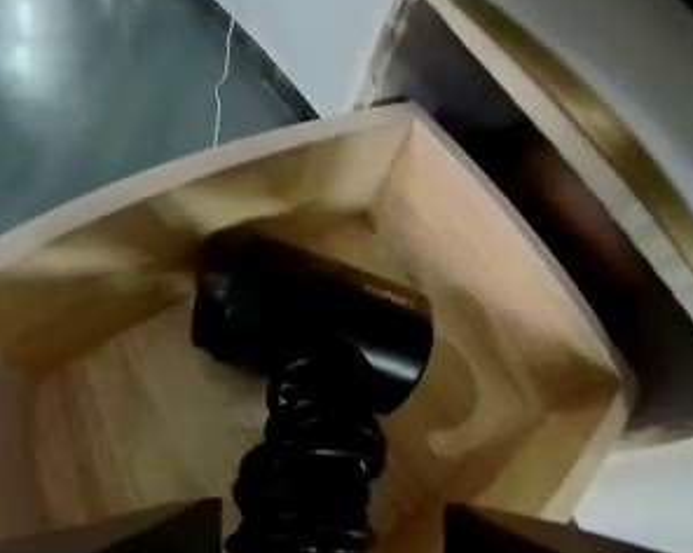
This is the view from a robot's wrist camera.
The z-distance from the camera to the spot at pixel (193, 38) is 134.5 cm.
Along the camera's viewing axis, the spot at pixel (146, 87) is 112.3 cm out.
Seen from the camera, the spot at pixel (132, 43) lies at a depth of 122.7 cm.
